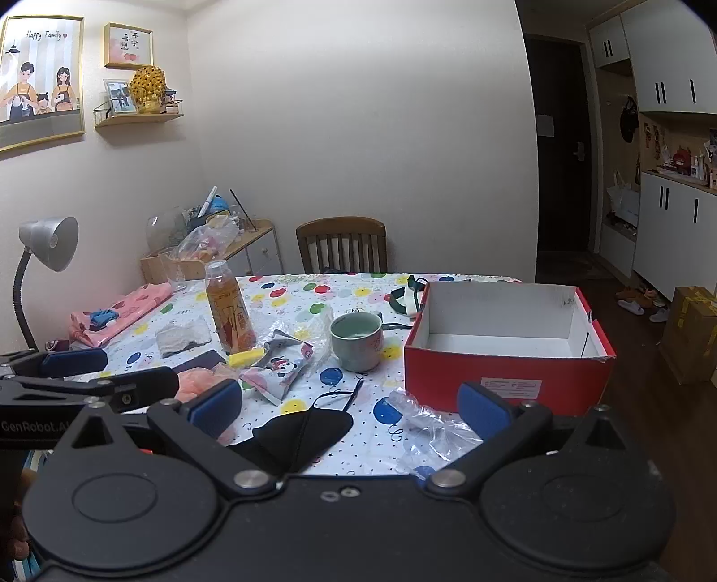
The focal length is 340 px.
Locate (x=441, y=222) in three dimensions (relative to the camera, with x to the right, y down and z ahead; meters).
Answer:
(0.387, -0.364, 1.392)

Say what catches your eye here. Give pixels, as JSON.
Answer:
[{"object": "grey lamp", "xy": [49, 242]}]

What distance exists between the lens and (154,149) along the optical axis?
3.692 ft

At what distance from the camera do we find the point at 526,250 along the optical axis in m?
1.358

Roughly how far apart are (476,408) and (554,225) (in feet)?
10.232

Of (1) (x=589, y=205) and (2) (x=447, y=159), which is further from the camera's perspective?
(1) (x=589, y=205)

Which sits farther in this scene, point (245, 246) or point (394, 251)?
point (394, 251)

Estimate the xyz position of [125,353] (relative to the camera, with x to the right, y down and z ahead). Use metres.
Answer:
(-0.548, 0.116, 0.667)

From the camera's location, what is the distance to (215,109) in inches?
52.18

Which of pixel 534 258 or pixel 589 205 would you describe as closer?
pixel 534 258

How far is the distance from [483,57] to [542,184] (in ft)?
5.932

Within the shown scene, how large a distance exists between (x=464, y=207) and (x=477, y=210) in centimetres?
6.2

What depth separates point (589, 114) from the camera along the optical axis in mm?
2008

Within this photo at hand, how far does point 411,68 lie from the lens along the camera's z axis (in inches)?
43.64

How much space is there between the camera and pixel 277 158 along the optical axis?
4.588 ft

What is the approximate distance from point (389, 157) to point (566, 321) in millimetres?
1071

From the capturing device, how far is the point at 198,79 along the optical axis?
4.120 feet

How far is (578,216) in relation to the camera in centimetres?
247.1
